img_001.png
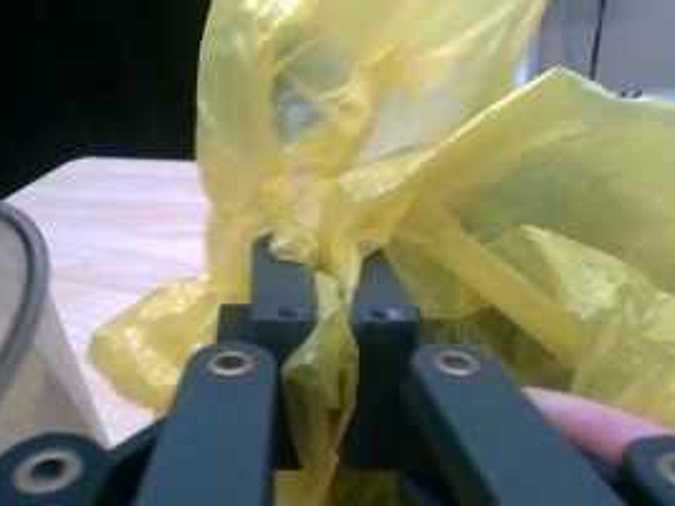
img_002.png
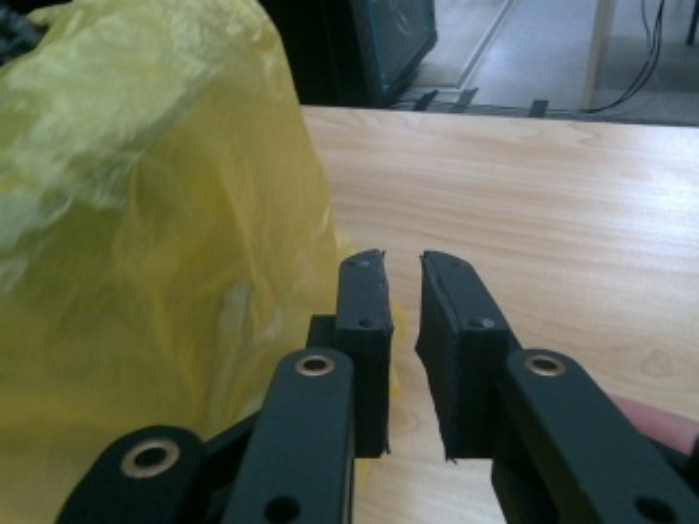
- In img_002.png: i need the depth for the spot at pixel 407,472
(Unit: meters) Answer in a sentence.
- Along the camera's viewing axis, the spot at pixel 407,472 is 0.195 m out.
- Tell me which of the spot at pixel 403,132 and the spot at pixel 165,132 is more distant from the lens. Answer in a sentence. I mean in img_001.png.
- Of the spot at pixel 403,132 and the spot at pixel 165,132, the one with the larger depth is the spot at pixel 165,132.
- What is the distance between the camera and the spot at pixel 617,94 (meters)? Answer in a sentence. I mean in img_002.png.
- The distance between the lens and the spot at pixel 617,94 is 1.439 m.
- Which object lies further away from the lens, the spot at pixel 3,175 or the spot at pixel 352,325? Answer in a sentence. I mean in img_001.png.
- As for the spot at pixel 3,175 and the spot at pixel 352,325, the farther away is the spot at pixel 3,175.
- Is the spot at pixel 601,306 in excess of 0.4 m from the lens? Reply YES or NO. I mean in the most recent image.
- NO
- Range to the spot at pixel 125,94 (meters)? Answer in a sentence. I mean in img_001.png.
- The camera sees the spot at pixel 125,94 at a depth of 1.224 m.
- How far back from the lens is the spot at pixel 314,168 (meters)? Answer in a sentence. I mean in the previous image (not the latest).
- Judging by eye, the spot at pixel 314,168 is 0.121 m from the camera.
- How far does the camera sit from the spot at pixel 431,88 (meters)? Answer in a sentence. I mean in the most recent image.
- The spot at pixel 431,88 lies at roughly 1.706 m from the camera.
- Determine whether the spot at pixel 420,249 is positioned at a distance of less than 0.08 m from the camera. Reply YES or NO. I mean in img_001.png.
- NO
